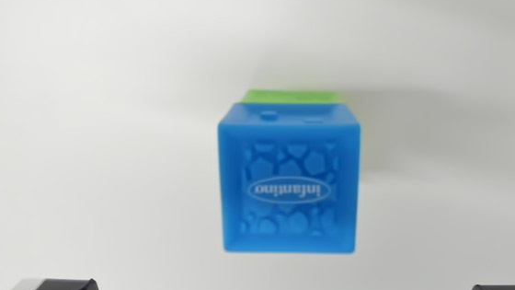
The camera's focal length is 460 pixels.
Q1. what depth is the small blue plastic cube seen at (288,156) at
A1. 177 mm.

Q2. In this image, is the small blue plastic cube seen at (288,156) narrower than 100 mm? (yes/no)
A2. Yes.

